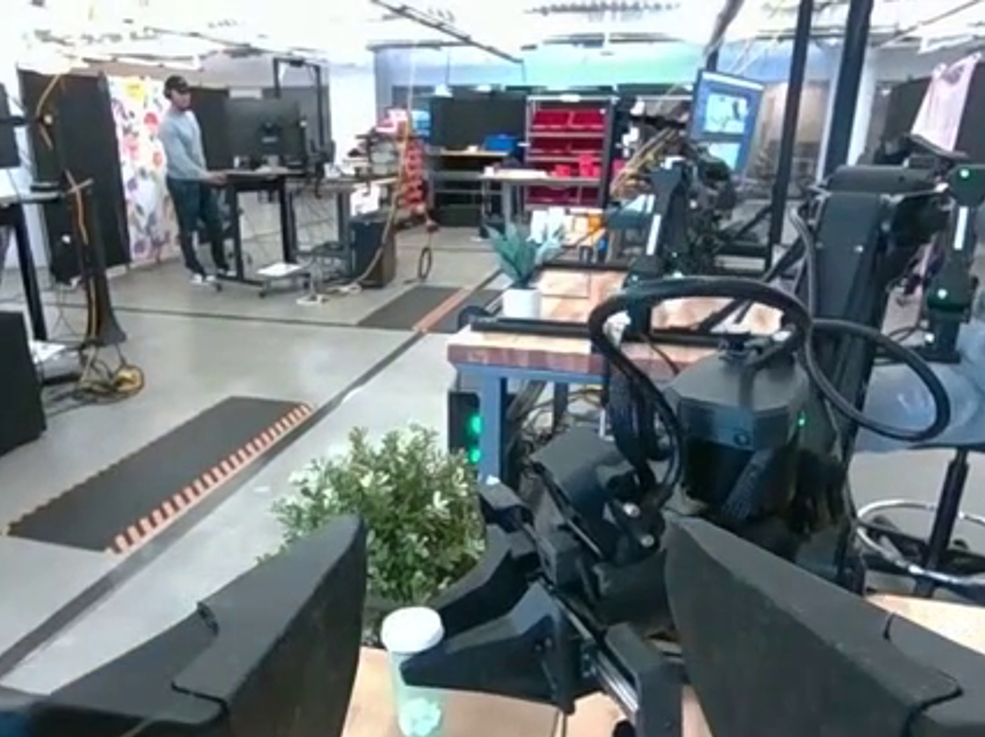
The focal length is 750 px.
For a straight-on approach to the white cap, shift the end effector 34mm left and 160mm down.
The approach-axis offset between the TCP and the white cap is 212mm.
